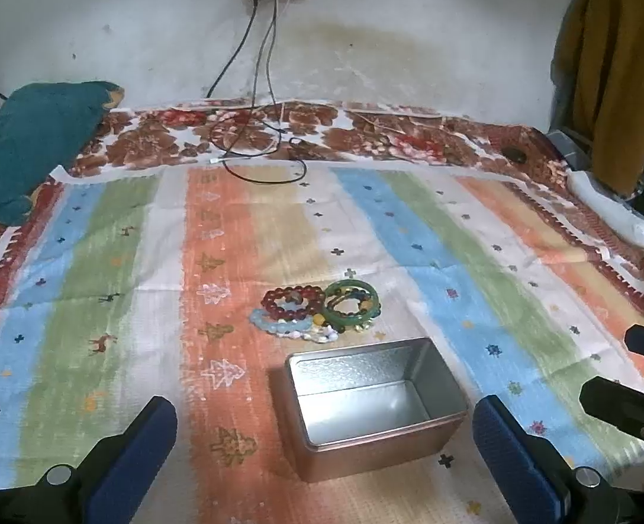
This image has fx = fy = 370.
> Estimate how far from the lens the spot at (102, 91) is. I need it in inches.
About 34.0 in.
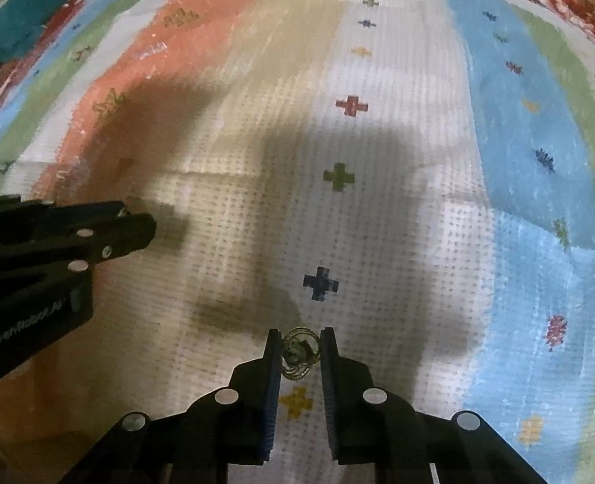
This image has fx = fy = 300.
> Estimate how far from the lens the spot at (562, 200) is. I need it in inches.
About 5.6 in.
